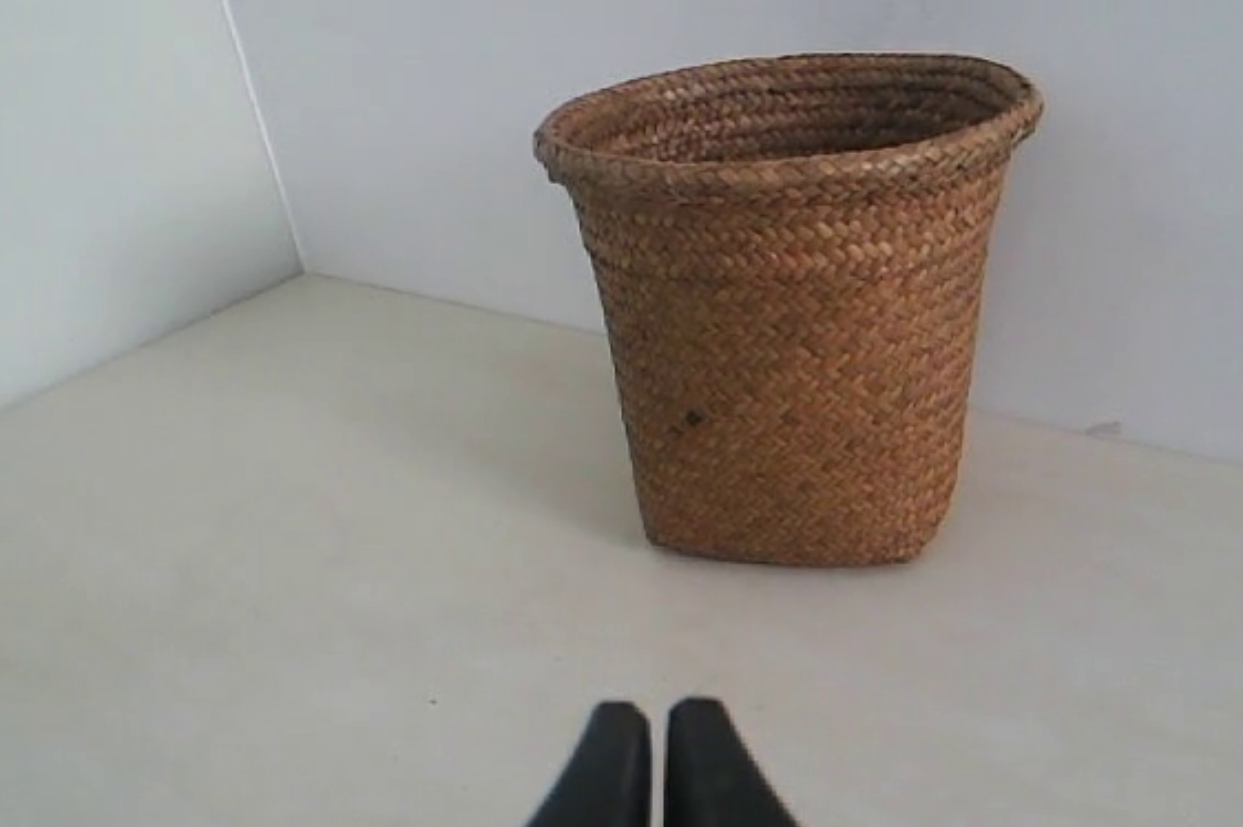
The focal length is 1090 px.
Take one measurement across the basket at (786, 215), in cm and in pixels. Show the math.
Physical span ≈ 31.6 cm
Edges: (787, 58), (797, 562)
Span in pixels = √((797 − 787)² + (562 − 58)²) = 504 px
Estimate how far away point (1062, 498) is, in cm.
65.3
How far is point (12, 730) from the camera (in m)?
0.587
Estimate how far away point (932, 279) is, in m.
0.529
